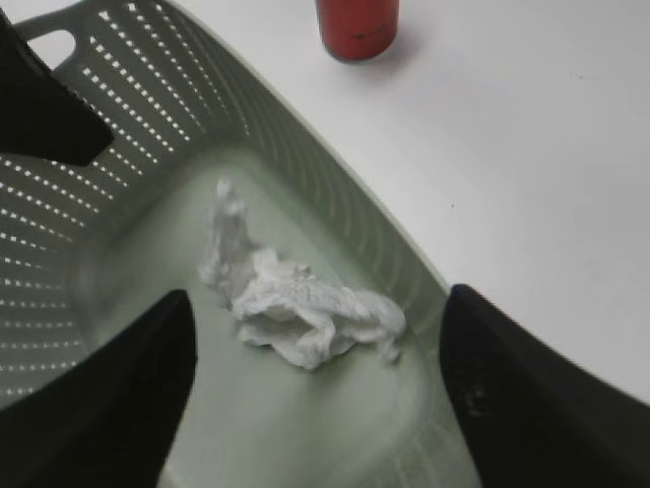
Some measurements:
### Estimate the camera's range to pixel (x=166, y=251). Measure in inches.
Looks like 13 in.

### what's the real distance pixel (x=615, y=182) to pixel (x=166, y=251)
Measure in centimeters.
It's about 28 cm.

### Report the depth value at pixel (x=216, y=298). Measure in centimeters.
Depth: 30 cm.

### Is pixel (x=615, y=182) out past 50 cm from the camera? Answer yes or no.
No.

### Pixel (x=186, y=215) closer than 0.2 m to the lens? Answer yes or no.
No.

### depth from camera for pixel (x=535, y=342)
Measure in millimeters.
Its depth is about 93 mm.

